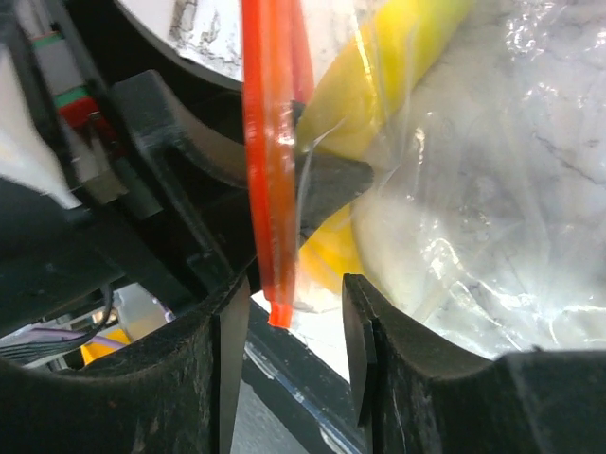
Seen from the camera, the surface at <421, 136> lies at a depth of 0.17 metres.
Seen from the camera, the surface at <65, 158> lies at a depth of 0.09 metres.
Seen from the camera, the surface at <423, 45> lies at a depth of 0.15 metres.
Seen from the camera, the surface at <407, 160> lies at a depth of 0.18 metres.
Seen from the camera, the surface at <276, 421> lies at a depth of 0.40 metres.
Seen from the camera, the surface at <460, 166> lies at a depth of 0.16 metres.
